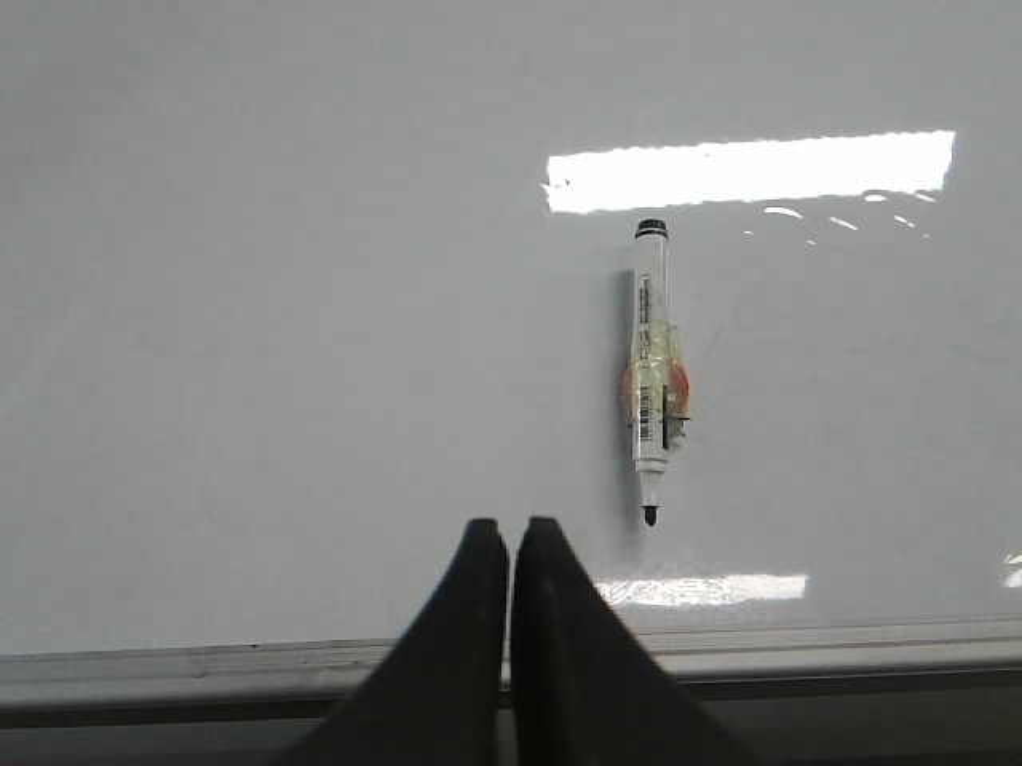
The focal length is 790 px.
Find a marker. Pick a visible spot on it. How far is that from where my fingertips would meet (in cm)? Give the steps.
Where the fingertips would meet: pixel (509, 574), depth ~ 11.6 cm
Marker: pixel (649, 369), depth ~ 33.7 cm
Ahead = object depth - fingertip depth = 33.7 - 11.6 = 22.1 cm
Right of the fingertips ~ 5.9 cm
Down from the fingertips ~ -2.5 cm
Total distance = sqrt(ahead**2 + right**2 + down**2) = sqrt(22.1**2 + 5.9**2 + (-2.5)**2) = 23.0 cm
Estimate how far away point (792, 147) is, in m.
0.40
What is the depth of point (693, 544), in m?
0.33
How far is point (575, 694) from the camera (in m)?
0.07
